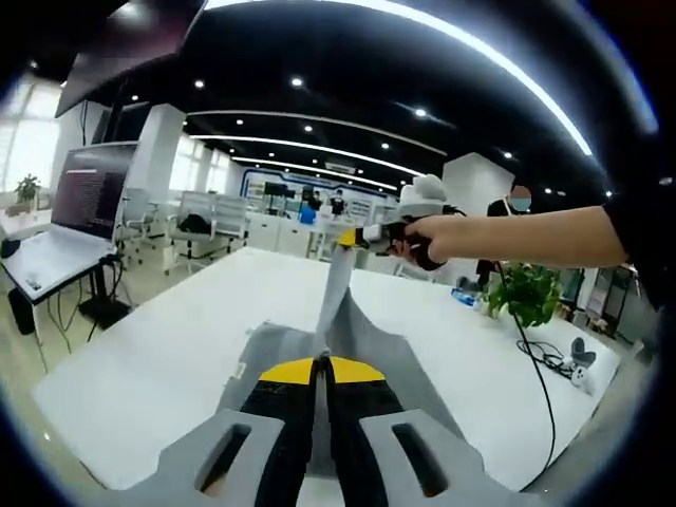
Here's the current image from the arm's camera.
Input: From the spot at x=329, y=191, how far is the spot at x=301, y=288 (m)? Tell me briefly.
Output: Straight line: 4.914 m.
Input: How far does the spot at x=144, y=305 lie from the point of view of this shot (m)? Tell me briefly.
Output: Depth: 0.359 m.
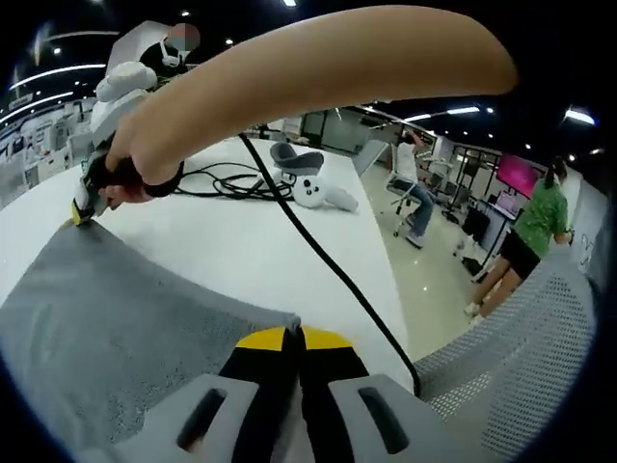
Input: From the spot at x=228, y=173, how far is the spot at x=380, y=345 (m)? Tell me briefly.
Output: Straight line: 0.513 m.
Input: How far does the spot at x=380, y=345 lie from the point of view of this shot (m)? Tell me briefly.
Output: Depth: 0.160 m.
